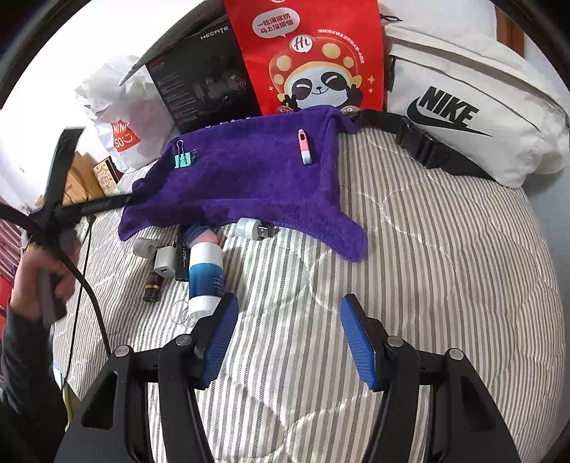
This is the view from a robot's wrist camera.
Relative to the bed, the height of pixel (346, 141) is 0 centimetres.
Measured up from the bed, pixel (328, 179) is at 4 centimetres.
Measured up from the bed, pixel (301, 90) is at 7 centimetres.
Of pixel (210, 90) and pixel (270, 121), pixel (270, 121) is lower.
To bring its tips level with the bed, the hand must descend 6 centimetres.
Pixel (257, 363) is 0 centimetres above the bed.
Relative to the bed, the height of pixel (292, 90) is 7 centimetres.
